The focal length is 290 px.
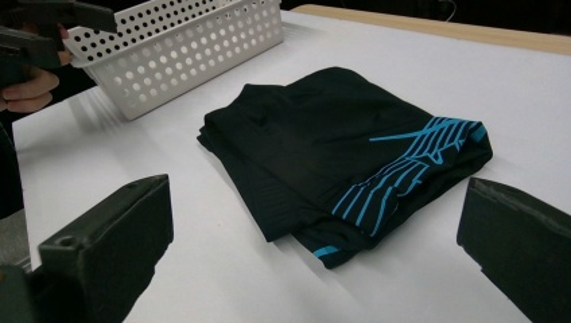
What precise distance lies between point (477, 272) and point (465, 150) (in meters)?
0.086

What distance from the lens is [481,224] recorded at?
3.07 inches

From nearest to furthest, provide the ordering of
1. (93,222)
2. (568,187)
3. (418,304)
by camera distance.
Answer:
(93,222), (418,304), (568,187)

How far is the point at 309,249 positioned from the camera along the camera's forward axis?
0.604ft

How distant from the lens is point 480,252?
0.262ft

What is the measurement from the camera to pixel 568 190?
19.1 cm

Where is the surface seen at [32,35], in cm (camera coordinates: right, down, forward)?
(-20.1, -10.0, 23.2)

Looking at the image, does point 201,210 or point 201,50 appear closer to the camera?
point 201,210

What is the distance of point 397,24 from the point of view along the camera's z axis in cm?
48.8

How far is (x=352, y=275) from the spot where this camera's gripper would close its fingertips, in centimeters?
9.8

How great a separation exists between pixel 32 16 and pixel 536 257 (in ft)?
1.333

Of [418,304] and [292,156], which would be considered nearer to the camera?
[418,304]

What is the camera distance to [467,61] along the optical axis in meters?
0.329

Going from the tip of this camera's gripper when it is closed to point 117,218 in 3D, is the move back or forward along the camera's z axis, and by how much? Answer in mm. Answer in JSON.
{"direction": "back", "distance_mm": 48}

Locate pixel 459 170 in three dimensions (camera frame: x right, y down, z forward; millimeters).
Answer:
(123, 6, 205)

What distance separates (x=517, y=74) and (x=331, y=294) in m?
0.290

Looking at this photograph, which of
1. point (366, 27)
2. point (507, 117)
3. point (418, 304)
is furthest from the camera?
point (366, 27)

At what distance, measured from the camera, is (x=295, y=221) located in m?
0.191

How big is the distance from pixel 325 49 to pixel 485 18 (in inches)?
59.33

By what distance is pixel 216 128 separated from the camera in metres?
0.267

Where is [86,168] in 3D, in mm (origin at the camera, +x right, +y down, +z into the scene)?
(-218, 8, 321)

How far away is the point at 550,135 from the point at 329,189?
183mm

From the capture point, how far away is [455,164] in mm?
203

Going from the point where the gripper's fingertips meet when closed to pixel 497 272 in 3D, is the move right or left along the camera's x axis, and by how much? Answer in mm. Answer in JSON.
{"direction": "right", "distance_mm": 46}

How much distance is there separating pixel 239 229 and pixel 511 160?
0.210 m

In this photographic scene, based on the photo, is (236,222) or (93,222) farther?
(236,222)

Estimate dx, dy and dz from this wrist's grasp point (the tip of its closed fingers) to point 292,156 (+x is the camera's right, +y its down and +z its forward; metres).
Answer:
(-0.002, -0.010, 0.126)
